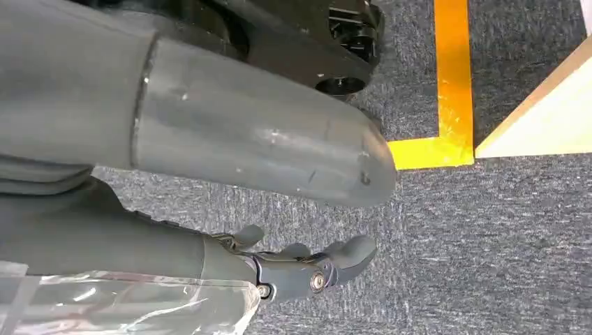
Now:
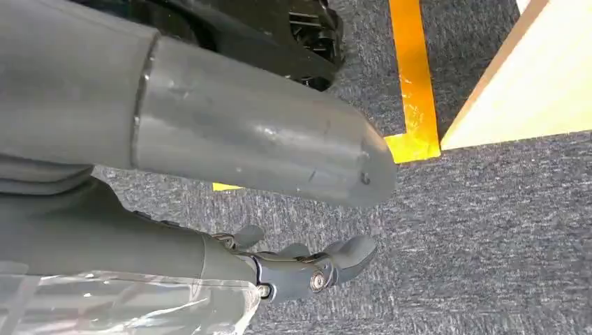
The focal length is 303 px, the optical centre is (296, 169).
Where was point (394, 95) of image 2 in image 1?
[429, 95]
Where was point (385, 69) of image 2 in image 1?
[422, 67]
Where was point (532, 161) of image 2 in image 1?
[577, 178]
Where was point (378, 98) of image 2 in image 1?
[412, 98]
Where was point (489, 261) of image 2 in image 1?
[515, 280]
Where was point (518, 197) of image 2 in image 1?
[556, 215]
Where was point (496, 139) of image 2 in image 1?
[538, 151]
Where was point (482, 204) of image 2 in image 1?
[515, 219]
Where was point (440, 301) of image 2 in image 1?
[458, 314]
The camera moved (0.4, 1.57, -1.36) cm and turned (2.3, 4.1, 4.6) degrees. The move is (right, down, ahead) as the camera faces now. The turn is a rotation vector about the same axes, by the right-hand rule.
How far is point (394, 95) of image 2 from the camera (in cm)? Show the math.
Match in image 1: (429, 95)
Lens distortion: small
Corrected for the turn = (429, 95) rotated by (-2.3, -4.1, -4.6) degrees = (397, 100)
Parallax in y = 100 - 95 = 5 px, too small to triangulate
Depth ≈ 67.5 cm
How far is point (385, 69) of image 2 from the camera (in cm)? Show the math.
Match in image 1: (422, 67)
Lens distortion: small
Corrected for the turn = (422, 67) rotated by (-2.3, -4.1, -4.6) degrees = (388, 74)
Parallax in y = 74 - 69 = 5 px, too small to triangulate
Depth ≈ 68.4 cm
